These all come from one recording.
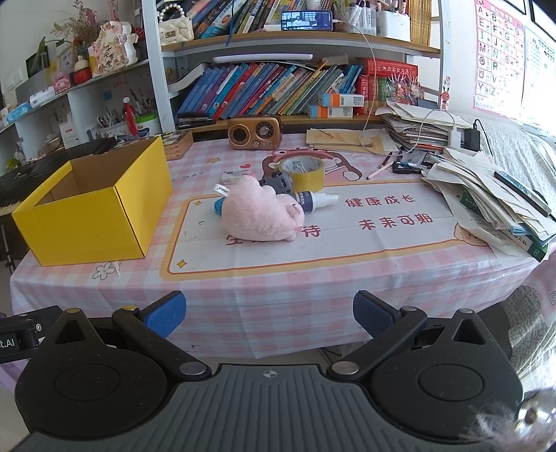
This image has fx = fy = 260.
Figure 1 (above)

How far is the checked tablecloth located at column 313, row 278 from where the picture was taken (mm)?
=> About 299 mm.
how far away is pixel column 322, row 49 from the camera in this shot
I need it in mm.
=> Around 735 mm.
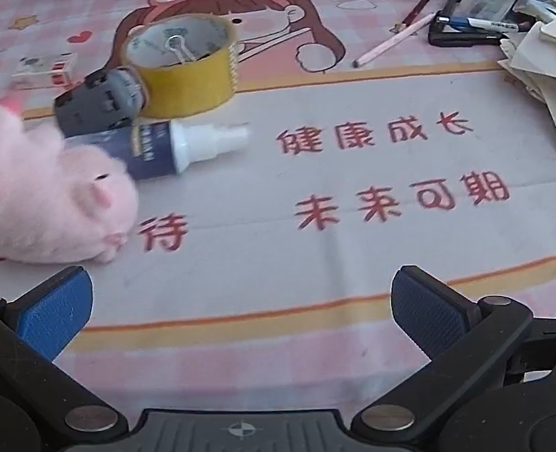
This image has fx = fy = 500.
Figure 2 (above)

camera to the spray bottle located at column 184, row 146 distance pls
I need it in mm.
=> About 293 mm from the camera.
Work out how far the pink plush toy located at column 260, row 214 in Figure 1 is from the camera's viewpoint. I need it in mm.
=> Its depth is about 317 mm.
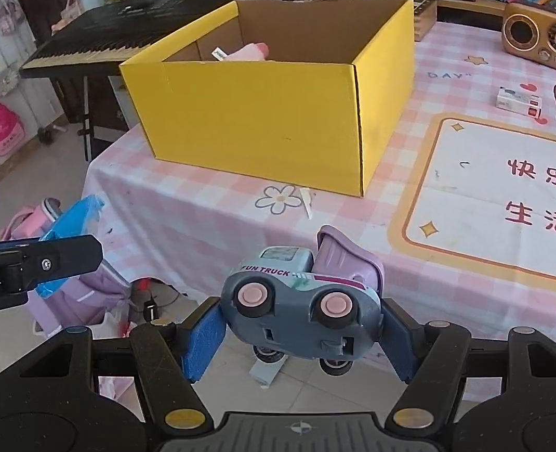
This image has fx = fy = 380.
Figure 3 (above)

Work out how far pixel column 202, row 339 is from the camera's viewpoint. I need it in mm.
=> 111 mm from the camera.
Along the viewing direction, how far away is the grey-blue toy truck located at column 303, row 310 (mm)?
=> 117 mm.
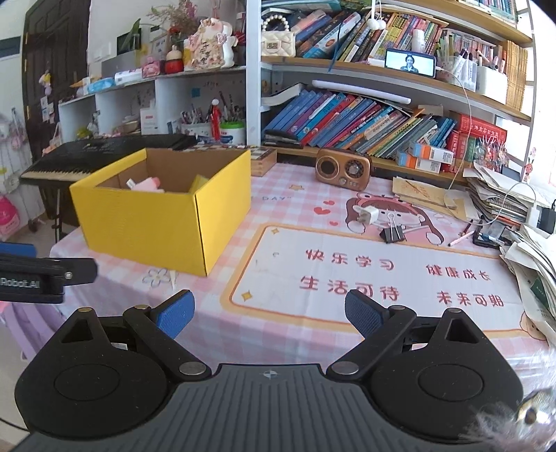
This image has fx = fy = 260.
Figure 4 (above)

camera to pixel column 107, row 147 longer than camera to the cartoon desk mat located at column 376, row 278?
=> yes
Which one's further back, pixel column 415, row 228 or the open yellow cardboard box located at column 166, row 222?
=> Probably pixel column 415, row 228.
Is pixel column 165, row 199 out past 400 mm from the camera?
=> no
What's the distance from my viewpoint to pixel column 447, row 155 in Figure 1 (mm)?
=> Depth: 501 mm.
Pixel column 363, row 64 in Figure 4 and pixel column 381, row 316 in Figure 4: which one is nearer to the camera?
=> The closer one is pixel column 381, row 316 in Figure 4.
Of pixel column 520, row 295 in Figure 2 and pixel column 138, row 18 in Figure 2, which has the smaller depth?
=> Closer: pixel column 520, row 295 in Figure 2
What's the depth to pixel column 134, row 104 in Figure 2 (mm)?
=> Somewhere near 307 mm.
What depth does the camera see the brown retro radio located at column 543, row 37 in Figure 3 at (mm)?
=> The brown retro radio located at column 543, row 37 in Figure 3 sits about 422 mm away.
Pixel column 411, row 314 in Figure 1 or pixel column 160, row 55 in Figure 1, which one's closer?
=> Pixel column 411, row 314 in Figure 1 is in front.
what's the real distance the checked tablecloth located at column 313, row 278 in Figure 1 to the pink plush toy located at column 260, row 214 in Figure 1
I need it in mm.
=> Around 100 mm.
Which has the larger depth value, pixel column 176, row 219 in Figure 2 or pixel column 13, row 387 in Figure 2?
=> The farther one is pixel column 176, row 219 in Figure 2.
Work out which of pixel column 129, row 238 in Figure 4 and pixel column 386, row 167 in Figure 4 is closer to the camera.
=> Looks like pixel column 129, row 238 in Figure 4.
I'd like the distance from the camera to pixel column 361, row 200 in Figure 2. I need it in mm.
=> The depth is 294 mm.
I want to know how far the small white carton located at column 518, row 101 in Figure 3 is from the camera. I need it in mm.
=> Looks like 362 mm.
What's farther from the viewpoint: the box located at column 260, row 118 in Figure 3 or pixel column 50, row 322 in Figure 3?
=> Pixel column 50, row 322 in Figure 3 is the farther one.
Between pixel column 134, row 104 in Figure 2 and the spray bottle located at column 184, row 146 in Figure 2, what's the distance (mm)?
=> I get 49 mm.
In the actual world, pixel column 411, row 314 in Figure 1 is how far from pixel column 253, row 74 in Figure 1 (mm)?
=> About 840 mm, straight-line.
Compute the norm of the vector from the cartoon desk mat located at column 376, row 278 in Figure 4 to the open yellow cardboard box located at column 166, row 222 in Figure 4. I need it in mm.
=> Somewhere around 283 mm.
